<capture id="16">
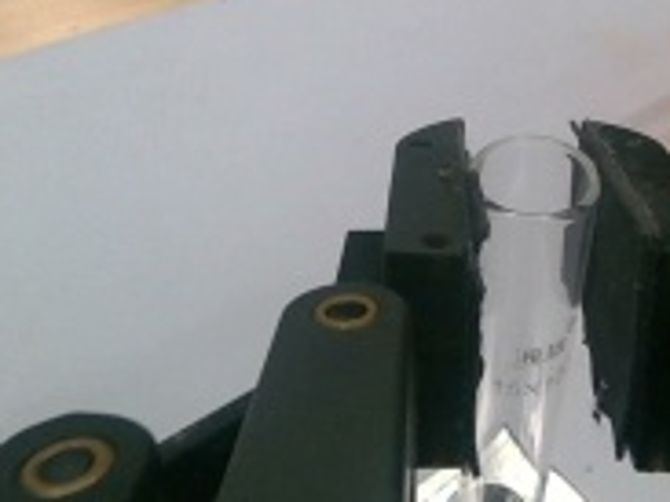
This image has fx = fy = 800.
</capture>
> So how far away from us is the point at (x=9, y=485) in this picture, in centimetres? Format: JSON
{"result_cm": 6.3}
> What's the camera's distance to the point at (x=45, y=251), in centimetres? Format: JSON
{"result_cm": 28.7}
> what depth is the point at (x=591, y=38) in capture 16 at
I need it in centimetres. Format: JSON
{"result_cm": 38.4}
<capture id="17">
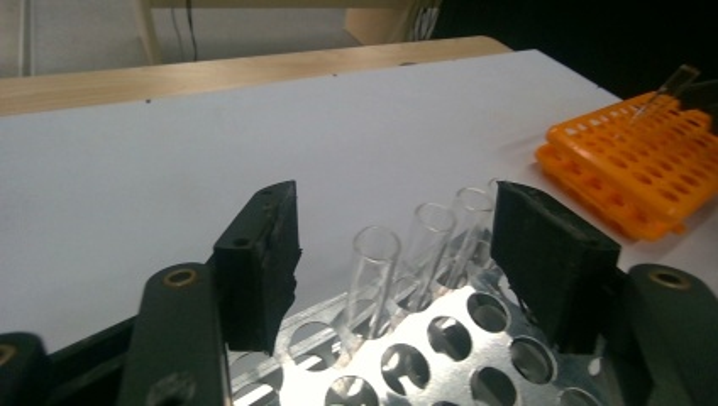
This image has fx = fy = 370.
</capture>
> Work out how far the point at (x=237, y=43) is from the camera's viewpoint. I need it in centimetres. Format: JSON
{"result_cm": 184.8}
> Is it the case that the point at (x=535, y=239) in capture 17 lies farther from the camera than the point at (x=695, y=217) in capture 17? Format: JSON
{"result": false}
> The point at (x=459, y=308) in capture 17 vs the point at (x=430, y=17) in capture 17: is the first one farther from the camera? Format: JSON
{"result": false}
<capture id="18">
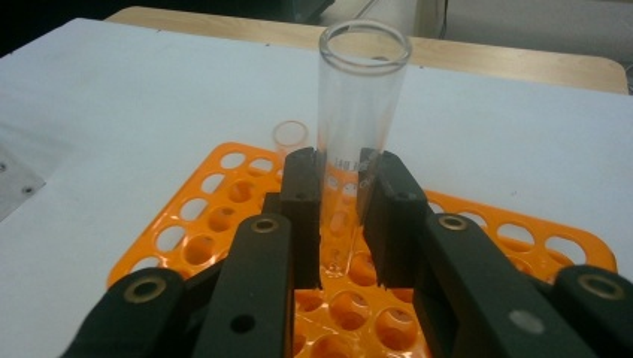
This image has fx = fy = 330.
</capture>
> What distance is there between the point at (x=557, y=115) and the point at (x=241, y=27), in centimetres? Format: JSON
{"result_cm": 44.9}
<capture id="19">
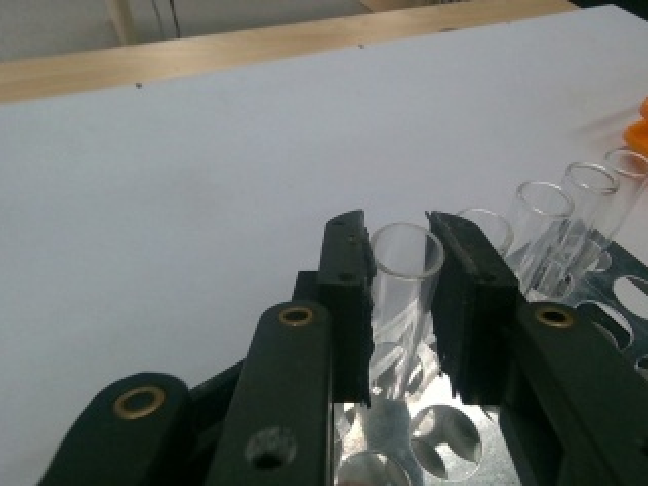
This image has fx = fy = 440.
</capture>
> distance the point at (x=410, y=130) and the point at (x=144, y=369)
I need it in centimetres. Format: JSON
{"result_cm": 24.2}
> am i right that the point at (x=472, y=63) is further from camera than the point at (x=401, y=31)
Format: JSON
{"result": false}
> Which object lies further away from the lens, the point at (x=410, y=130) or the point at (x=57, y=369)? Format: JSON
{"result": "point at (x=410, y=130)"}
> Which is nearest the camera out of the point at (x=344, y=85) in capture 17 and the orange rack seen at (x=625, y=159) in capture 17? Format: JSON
{"result": "orange rack seen at (x=625, y=159) in capture 17"}
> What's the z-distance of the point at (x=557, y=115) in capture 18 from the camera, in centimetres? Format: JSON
{"result_cm": 28.6}
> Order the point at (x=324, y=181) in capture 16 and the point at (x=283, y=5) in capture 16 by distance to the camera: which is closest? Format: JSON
{"result": "point at (x=324, y=181) in capture 16"}
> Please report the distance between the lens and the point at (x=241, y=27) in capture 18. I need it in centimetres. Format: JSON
{"result_cm": 51.9}
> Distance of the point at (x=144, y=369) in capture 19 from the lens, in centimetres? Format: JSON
{"result_cm": 19.5}
